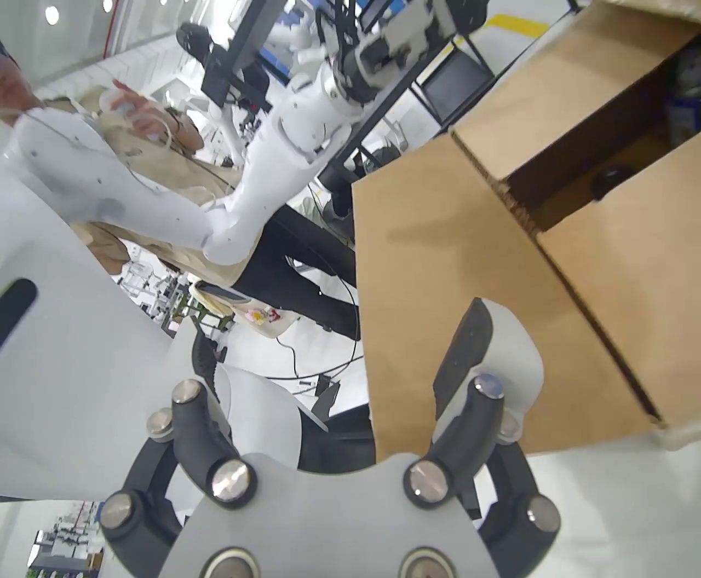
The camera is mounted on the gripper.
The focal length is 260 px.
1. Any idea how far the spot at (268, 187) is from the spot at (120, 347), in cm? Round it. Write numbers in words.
Thirty-one centimetres
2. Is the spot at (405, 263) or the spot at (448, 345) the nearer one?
The spot at (448, 345)
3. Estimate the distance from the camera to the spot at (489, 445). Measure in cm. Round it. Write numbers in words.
Six centimetres
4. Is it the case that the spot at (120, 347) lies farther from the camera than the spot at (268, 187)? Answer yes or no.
No
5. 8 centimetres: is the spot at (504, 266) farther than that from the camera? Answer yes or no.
Yes
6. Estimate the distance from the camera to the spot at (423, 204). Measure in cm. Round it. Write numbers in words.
Twenty-two centimetres
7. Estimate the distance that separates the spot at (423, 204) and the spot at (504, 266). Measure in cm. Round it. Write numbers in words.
Nine centimetres
